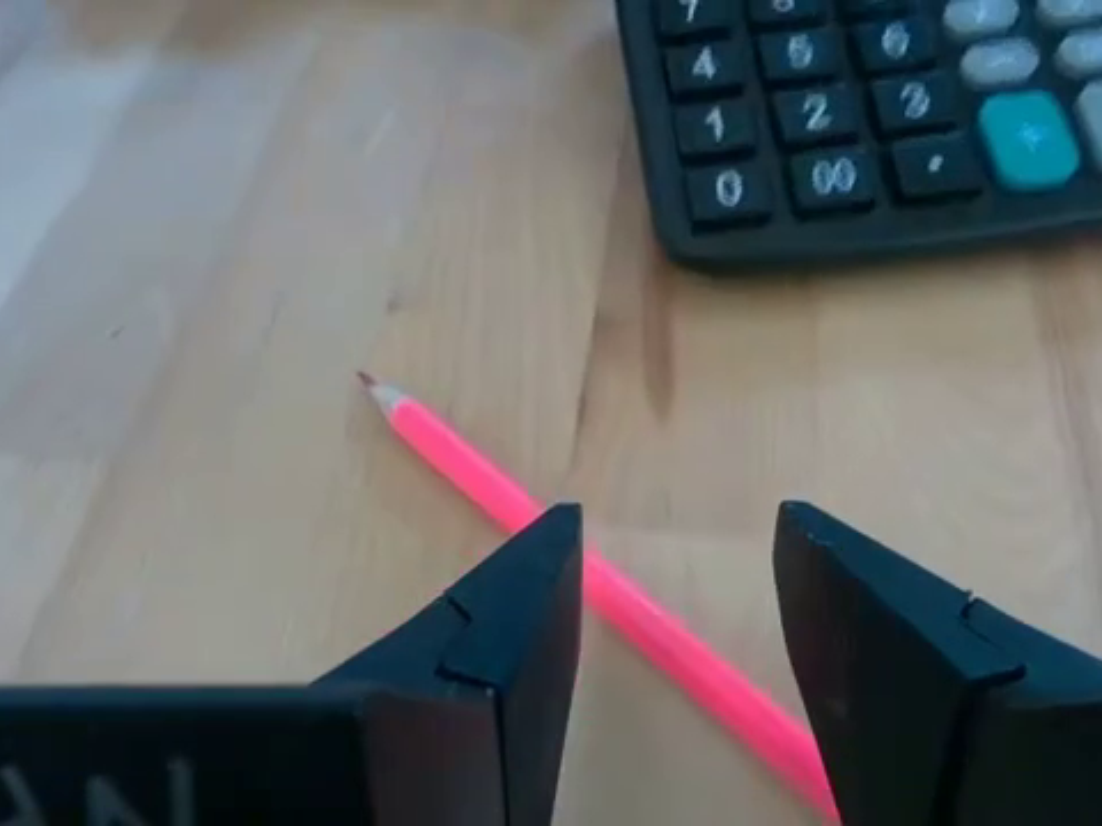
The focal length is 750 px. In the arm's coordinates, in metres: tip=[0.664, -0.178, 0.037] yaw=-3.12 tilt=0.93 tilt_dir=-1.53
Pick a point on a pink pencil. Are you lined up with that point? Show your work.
Pink pencil: at (643, 625)
Spot straight below the gripper: (670, 604)
Offset right in the picture ≈ -0.004 m
Offset up in the picture ≈ -0.004 m
Picture right, in the arm's axes = (cos(yaw), sin(yaw)) = (cos(-3.12), sin(-3.12)) = (-1.000, -0.022)
Picture up, in the arm's axes = (-sin(yaw), cos(yaw)) = (0.022, -1.000)
Move = offset right × picture right + offset up × picture up = -0.004 × (-1.000, -0.022) + (-0.004) × (0.022, -1.000) = (0.004, 0.004) m
Target = tip + move = (0.664, -0.178) + (0.004, 0.004) = (0.668, -0.174) m
Distance to move = √(0.004² + 0.004²) = 0.006 m
Lined up (within 0.02 m)? 0.006 < 0.02, so yes
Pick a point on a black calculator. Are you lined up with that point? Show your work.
Black calculator: at (903, 104)
Spot straight below the gripper: (670, 604)
Offset right in the picture ≈ 0.054 m
Offset up in the picture ≈ 0.102 m
Picture right, in the arm's axes = (cos(yaw), sin(yaw)) = (cos(-3.12), sin(-3.12)) = (-1.000, -0.022)
Picture up, in the arm's axes = (-sin(yaw), cos(yaw)) = (0.022, -1.000)
Move = offset right × picture right + offset up × picture up = 0.054 × (-1.000, -0.022) + 0.102 × (0.022, -1.000) = (-0.052, -0.103) m
Target = tip + move = (0.664, -0.178) + (-0.052, -0.103) = (0.612, -0.281) m
Distance to move = √((-0.052)² + (-0.103)²) = 0.115 m
Lined up (within 0.02 m)? 0.115 ≥ 0.02, so no
